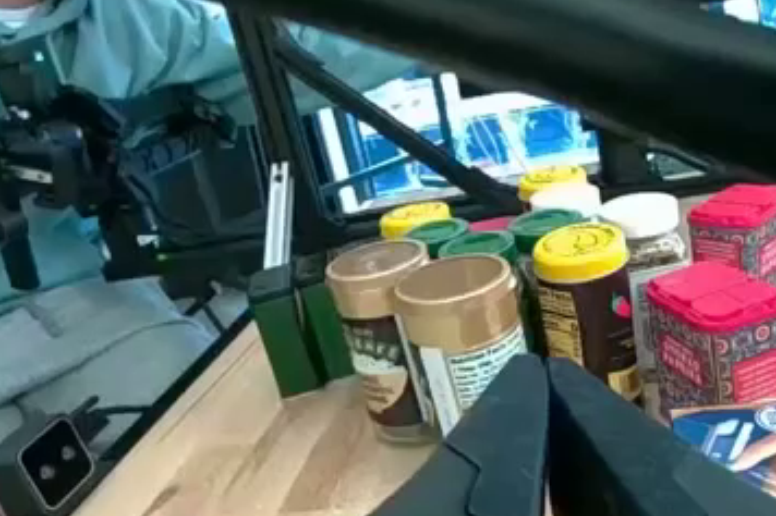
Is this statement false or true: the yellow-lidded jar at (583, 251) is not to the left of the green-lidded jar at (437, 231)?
true
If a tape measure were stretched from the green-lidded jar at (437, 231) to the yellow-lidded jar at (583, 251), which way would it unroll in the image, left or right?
right
